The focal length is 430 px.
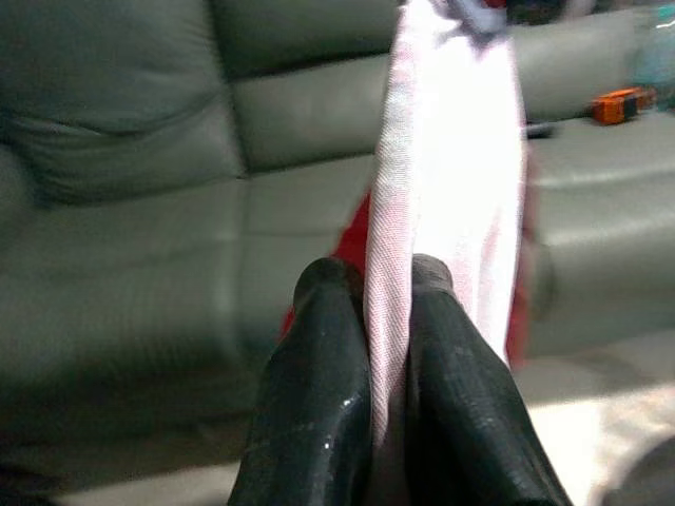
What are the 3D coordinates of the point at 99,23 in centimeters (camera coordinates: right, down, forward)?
(-48.0, -45.2, 84.3)

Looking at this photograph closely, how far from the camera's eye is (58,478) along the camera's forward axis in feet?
2.802

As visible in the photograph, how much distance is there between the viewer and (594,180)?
85.6 cm

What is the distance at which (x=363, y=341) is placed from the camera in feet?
0.211

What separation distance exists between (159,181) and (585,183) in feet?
2.915

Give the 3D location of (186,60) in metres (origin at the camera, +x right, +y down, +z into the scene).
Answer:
(-0.333, -0.409, 0.912)

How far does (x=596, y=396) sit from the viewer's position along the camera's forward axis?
0.901 m

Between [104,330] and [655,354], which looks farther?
[655,354]

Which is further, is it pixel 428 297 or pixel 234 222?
pixel 234 222

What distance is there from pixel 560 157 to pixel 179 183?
0.825m

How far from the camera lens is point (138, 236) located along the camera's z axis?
0.820 m

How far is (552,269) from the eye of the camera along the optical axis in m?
0.725

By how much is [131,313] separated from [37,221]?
0.407 metres

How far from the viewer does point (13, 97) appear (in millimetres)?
872

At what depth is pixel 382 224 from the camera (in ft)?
0.222

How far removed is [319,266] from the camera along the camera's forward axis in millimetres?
82

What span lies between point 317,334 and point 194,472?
0.939 metres

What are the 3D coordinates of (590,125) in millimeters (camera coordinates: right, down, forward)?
(569, -289, 980)

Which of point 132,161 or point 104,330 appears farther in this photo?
point 132,161

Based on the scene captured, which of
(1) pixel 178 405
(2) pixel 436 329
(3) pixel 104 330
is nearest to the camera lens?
(2) pixel 436 329

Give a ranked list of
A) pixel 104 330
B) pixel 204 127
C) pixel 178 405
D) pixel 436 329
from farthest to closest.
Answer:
pixel 204 127 → pixel 178 405 → pixel 104 330 → pixel 436 329

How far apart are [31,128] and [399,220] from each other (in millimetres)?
1075

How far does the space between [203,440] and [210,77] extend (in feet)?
2.577
